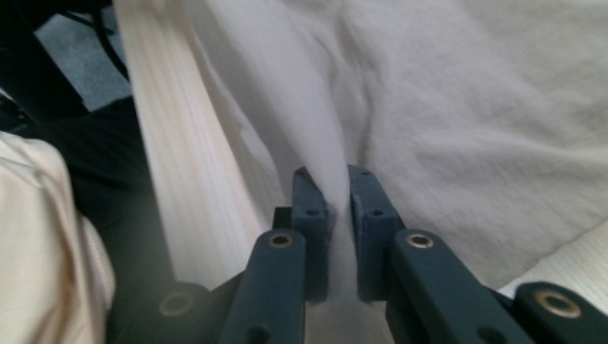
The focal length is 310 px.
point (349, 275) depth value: 8.7 centimeters
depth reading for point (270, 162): 16.1 centimeters
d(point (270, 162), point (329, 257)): 8.3 centimeters
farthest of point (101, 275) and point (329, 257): point (101, 275)
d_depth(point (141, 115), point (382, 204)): 10.6 centimeters
